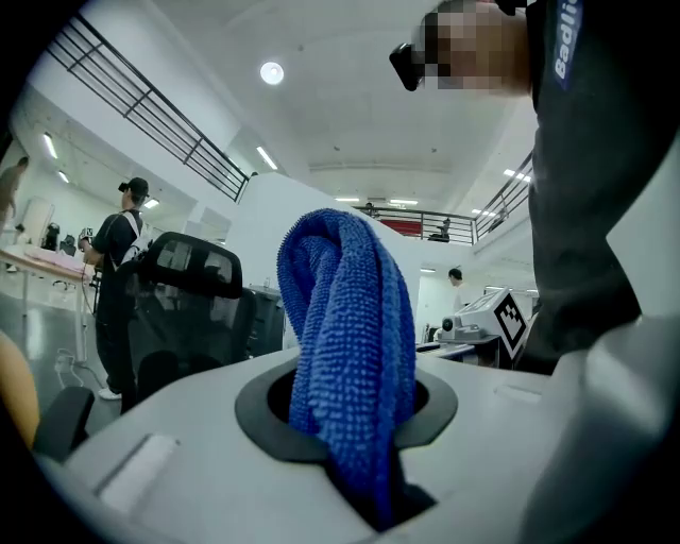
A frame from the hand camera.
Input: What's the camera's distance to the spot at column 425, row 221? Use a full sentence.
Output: The spot at column 425, row 221 appears at a camera distance of 3.89m.
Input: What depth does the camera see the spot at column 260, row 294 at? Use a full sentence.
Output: Along the camera's viewing axis, the spot at column 260, row 294 is 1.66m out.
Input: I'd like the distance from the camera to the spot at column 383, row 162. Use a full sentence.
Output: The spot at column 383, row 162 appears at a camera distance of 4.55m.
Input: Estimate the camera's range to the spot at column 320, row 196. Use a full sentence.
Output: The estimated depth of the spot at column 320, row 196 from the camera is 2.67m.
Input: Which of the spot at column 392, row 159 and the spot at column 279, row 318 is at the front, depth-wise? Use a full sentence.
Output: Out of the spot at column 392, row 159 and the spot at column 279, row 318, closest to the camera is the spot at column 279, row 318.
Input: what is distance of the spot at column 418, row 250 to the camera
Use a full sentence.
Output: The estimated depth of the spot at column 418, row 250 from the camera is 2.16m.
